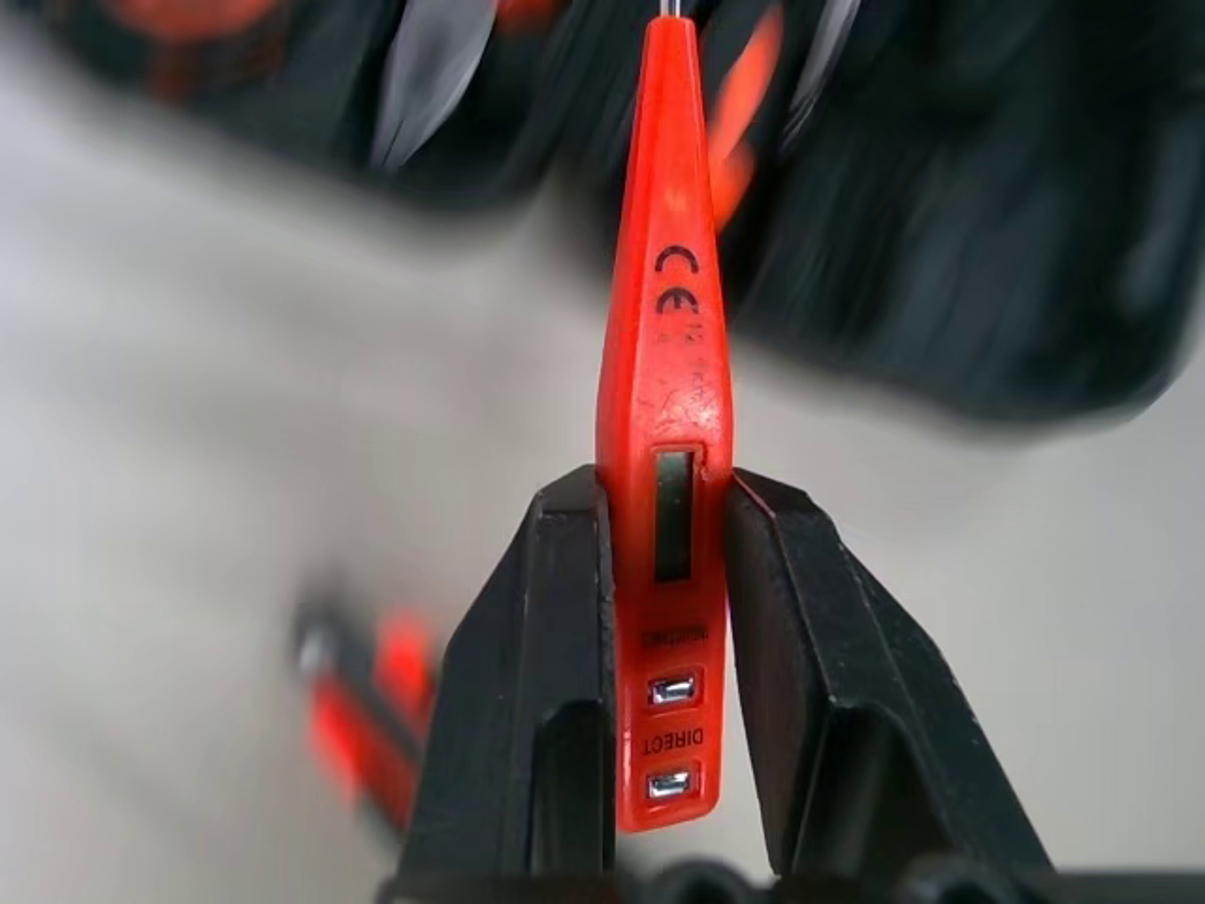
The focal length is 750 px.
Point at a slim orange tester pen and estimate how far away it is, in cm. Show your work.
Location: (665, 358)
Endpoints: (597, 419), (731, 419)
Apparent size = 731 - 597 = 134 px
Physical size: about 1.7 cm
Depth = focal length * physical size / apparent size = 750 * 1.7 / 134 = 9.5 cm
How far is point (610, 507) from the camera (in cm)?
9.2
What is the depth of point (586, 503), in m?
0.083
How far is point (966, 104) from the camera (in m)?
0.186
